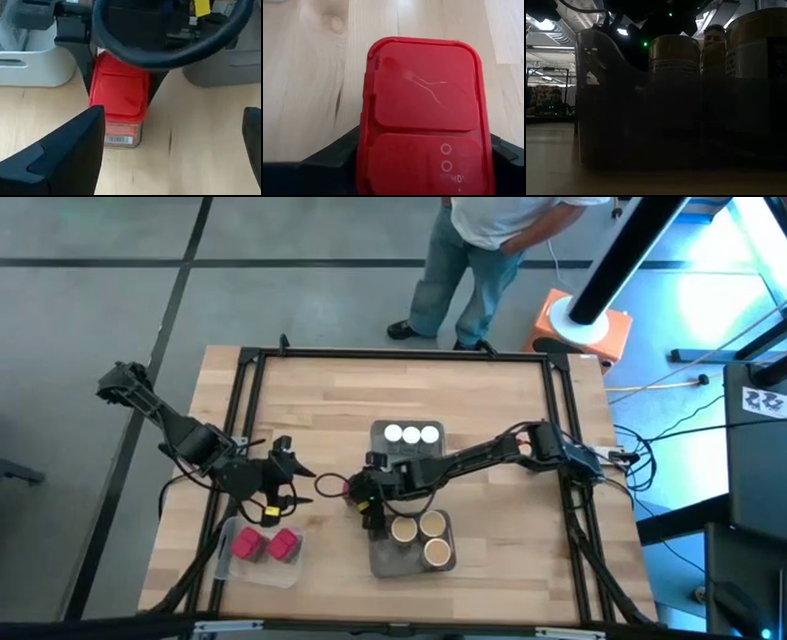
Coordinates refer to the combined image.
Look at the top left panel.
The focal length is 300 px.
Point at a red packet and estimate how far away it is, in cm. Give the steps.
Pixel: (119, 96)
Edge pixels: (88, 95), (147, 107)
Size in the image = sqrt((147 - 88)^2 + (107 - 95)^2) = 60 px
True size ≈ 4.9 cm
Distance from the camera = focal length * true size / size in the image = 300 * 4.9 / 60 = 24.5 cm
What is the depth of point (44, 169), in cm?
6.1
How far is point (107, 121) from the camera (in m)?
0.237
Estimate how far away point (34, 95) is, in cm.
33.9
